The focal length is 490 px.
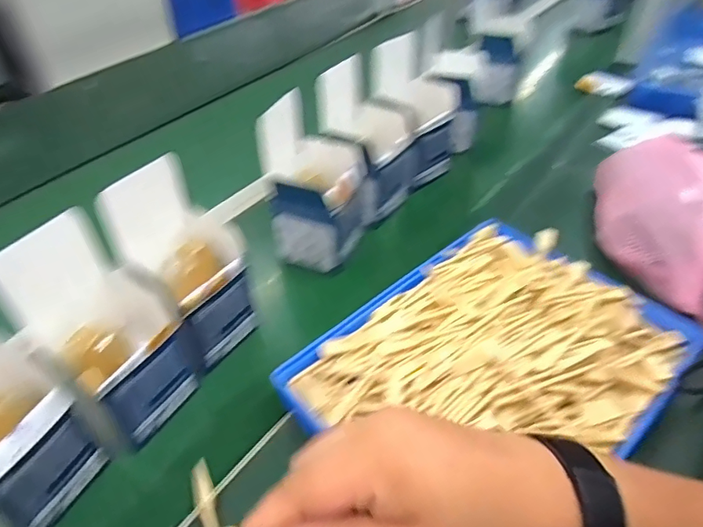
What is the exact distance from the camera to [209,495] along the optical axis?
37.6 cm

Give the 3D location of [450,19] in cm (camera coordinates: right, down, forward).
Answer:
(26.7, -66.3, 135.4)

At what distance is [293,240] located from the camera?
1.854 feet

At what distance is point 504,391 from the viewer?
40.5 centimetres

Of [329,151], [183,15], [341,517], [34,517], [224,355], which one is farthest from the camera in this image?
[183,15]

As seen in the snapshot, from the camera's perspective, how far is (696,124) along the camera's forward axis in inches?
31.17

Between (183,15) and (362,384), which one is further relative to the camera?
(183,15)

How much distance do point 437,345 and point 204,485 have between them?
23.0 centimetres

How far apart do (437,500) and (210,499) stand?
237 millimetres

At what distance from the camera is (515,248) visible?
549mm

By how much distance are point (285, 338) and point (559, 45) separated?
1067 millimetres

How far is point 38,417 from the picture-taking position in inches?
13.26

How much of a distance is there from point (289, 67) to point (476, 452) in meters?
1.316

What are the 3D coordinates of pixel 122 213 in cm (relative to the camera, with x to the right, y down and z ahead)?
(-19.6, -4.3, 40.2)

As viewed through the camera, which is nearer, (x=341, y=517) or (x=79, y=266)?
(x=341, y=517)

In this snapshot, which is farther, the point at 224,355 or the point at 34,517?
the point at 224,355

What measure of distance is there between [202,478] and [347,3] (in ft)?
4.006

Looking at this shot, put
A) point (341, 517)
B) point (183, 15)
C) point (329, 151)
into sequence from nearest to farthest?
point (341, 517), point (329, 151), point (183, 15)

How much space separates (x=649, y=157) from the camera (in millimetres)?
620

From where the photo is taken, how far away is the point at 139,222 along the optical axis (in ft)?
1.374

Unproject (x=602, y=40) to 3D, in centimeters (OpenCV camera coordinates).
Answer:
(57.5, -51.6, 117.9)

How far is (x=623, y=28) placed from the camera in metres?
1.127

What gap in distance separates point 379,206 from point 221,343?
276 mm
